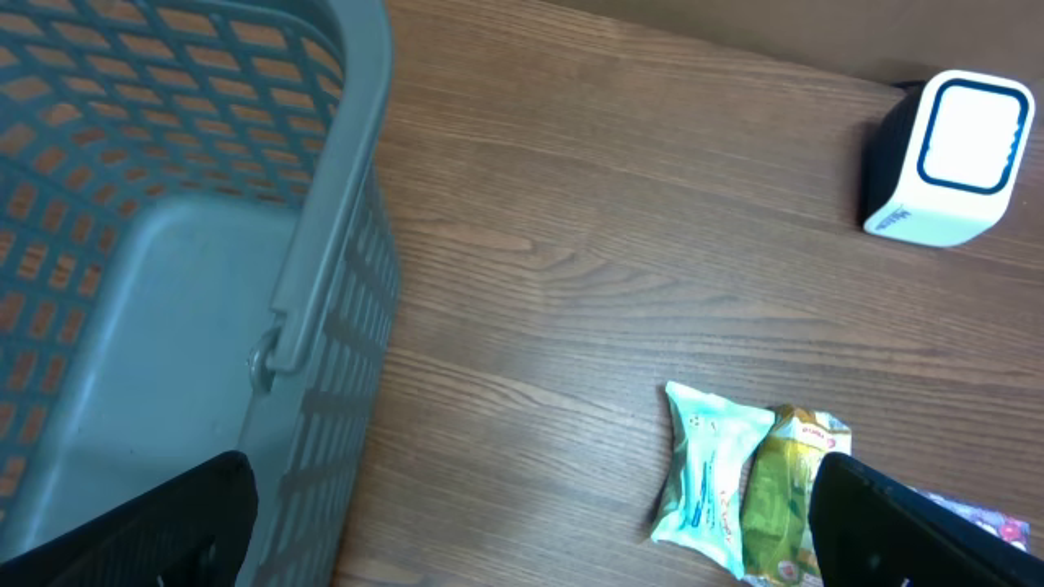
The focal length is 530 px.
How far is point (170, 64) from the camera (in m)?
0.29
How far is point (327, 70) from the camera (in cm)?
26.0
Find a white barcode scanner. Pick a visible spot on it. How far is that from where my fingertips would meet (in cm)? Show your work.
Where the fingertips would meet: pixel (519, 483), depth ≈ 9.5 cm
White barcode scanner: pixel (948, 145), depth ≈ 42.6 cm
Forward = object depth - fingertip depth = 42.6 - 9.5 = 33.1 cm
Right of the fingertips ≈ 34.5 cm
Down from the fingertips ≈ -15.6 cm
Total distance = sqrt(forward^2 + right^2 + down^2) = sqrt(33.1^2 + 34.5^2 + (-15.6)^2) = 50.3 cm
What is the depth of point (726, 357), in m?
0.45
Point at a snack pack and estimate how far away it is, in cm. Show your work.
Location: (723, 426)
Edges: (691, 546), (721, 398)
Span in pixels = sqrt((721 - 691)^2 + (546 - 398)^2) = 151 px
Real span ≈ 11.6 cm
Depth = focal length * real span / span in pixels = 530 * 11.6 / 151 = 40.7 cm
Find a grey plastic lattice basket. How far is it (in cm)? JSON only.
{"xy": [201, 263], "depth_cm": 45.6}
